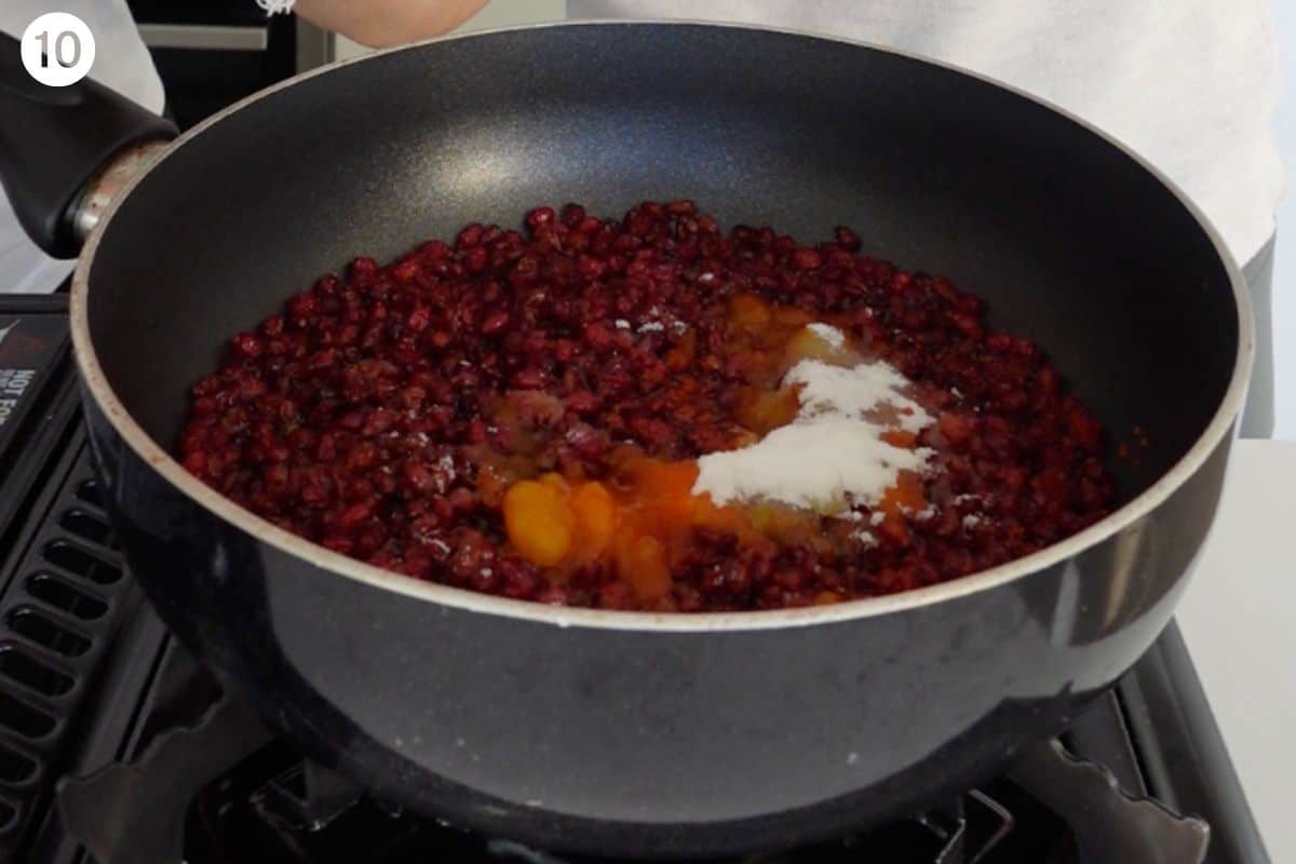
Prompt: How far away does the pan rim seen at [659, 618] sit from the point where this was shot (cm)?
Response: 43.1 centimeters.

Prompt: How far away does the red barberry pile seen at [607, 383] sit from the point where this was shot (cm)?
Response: 61.6 centimeters.

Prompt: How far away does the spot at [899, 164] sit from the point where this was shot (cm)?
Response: 66.3 centimeters.

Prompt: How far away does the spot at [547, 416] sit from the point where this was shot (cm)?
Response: 60.0 centimeters.

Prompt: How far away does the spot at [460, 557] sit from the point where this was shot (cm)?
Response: 53.2 centimeters.

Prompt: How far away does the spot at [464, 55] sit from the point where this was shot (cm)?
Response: 65.6 centimeters.

